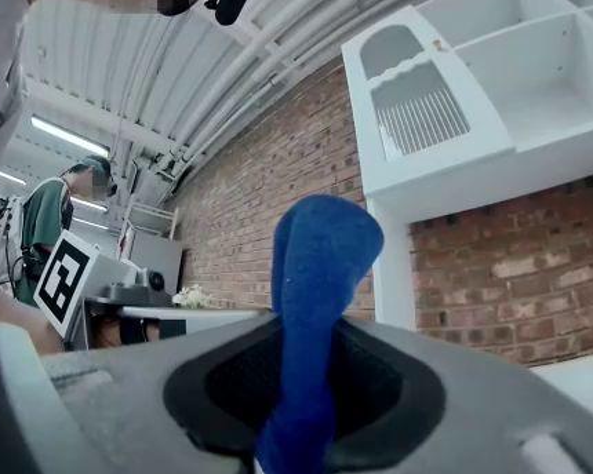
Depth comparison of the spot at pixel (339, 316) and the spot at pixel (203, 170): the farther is the spot at pixel (203, 170).
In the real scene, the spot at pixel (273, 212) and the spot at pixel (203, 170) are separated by one thousand seven hundred forty-nine millimetres, point to point.
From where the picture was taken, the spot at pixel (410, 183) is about three hundred fifty-seven millimetres away.
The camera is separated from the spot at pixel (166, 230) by two thousand seven hundred seventy-six millimetres.
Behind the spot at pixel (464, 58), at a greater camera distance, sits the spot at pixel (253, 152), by one thousand two hundred forty-four millimetres.
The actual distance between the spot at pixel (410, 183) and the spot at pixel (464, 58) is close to three hundred eighty-five millimetres.
